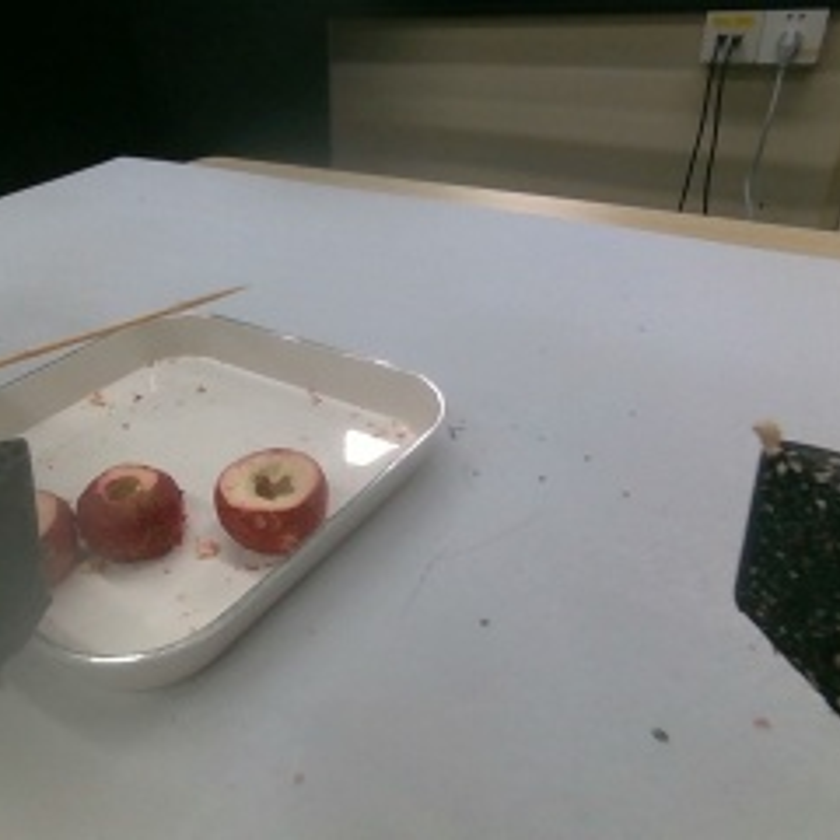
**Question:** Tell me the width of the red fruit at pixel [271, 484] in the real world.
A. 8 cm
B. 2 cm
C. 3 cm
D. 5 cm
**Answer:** C

